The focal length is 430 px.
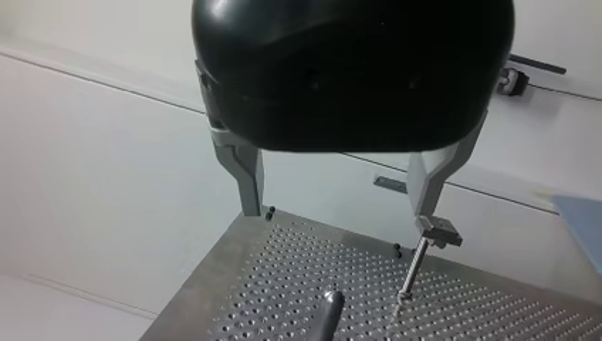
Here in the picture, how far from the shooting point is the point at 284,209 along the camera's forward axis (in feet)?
3.984

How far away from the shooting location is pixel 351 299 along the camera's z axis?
51.8cm

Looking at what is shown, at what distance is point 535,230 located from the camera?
1.118m

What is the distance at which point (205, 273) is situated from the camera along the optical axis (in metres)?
0.483

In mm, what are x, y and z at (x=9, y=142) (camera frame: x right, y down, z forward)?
(-872, -121, 1269)

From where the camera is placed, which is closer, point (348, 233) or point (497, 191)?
point (348, 233)

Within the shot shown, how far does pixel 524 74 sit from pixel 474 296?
2.735 feet

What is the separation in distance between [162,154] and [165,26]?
36.2cm

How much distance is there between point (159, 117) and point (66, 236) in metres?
0.513

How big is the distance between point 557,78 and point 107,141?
4.176 ft

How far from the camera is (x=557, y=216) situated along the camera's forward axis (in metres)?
1.099

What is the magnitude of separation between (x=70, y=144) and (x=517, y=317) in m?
1.206

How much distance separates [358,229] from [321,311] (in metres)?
0.999

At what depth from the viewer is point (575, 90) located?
1.198 metres

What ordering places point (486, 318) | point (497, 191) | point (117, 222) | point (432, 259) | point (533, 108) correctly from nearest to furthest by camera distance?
point (486, 318) < point (432, 259) < point (497, 191) < point (533, 108) < point (117, 222)

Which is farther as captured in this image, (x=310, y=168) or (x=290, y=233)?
(x=310, y=168)

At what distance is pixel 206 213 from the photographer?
1260mm

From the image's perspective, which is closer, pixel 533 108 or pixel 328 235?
pixel 328 235

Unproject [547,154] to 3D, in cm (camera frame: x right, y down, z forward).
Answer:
(68.9, -8.5, 123.7)

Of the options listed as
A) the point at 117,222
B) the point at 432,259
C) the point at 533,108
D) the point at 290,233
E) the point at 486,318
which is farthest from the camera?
the point at 117,222

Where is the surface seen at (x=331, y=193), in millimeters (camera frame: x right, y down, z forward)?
(70, 27, 1185)

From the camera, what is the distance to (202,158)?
3.963 feet

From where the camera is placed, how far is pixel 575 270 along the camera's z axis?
44.52 inches
